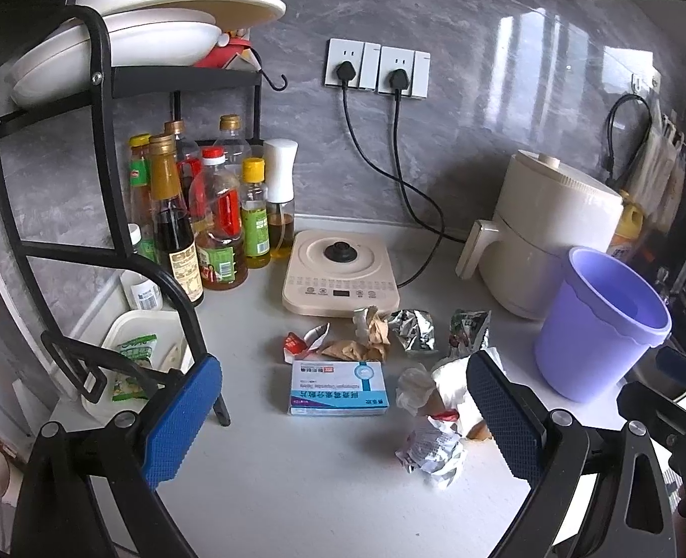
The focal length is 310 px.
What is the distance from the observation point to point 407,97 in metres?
0.46

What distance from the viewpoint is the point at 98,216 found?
311mm

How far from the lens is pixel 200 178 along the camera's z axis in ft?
1.24

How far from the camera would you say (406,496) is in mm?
239

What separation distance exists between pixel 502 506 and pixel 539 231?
37.2 cm

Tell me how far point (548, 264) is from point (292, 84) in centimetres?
50.8

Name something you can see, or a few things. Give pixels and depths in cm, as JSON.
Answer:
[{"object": "blue-and-white medicine box", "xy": [338, 389], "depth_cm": 31.7}, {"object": "empty purple bucket", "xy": [599, 324], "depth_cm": 26.1}, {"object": "red-white sachet", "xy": [300, 342], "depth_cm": 37.6}, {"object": "crumpled printed wrapper", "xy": [433, 452], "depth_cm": 22.1}, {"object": "cream induction hob", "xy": [337, 271], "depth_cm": 49.0}]

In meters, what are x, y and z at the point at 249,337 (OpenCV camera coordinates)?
(-0.124, 0.078, 0.393)

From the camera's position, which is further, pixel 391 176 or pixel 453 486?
pixel 391 176

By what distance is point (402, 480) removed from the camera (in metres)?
0.26

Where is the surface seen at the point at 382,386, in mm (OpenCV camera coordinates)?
(43, 118, 325)

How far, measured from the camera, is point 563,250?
374 millimetres

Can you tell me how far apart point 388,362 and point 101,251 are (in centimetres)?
33.6

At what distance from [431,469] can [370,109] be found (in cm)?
52.6

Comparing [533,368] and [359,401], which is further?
[533,368]

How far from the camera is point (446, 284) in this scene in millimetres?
534

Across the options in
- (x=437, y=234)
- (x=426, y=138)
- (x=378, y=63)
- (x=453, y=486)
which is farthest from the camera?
(x=437, y=234)

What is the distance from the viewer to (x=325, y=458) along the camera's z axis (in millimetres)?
270
